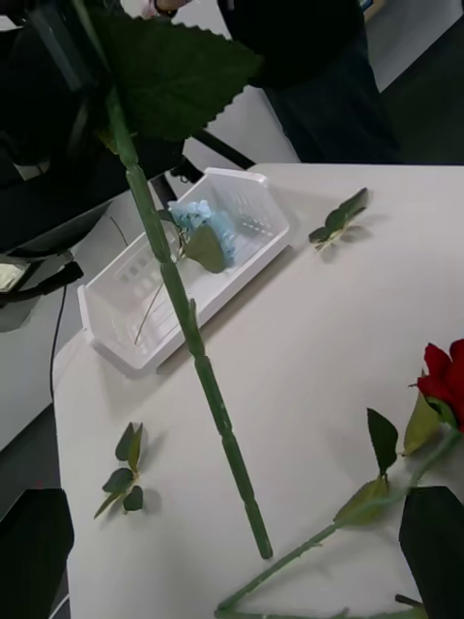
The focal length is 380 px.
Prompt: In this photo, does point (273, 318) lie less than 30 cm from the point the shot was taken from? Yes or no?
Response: No.

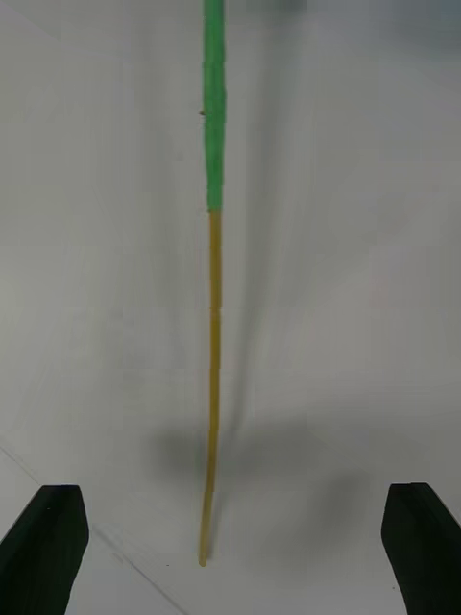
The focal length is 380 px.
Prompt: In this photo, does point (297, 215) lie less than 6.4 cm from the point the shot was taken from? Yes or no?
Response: No.

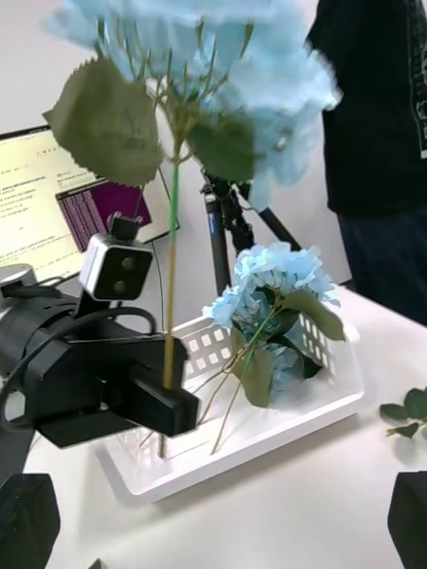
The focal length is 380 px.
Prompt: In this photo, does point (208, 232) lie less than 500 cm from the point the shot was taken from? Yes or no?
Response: Yes.

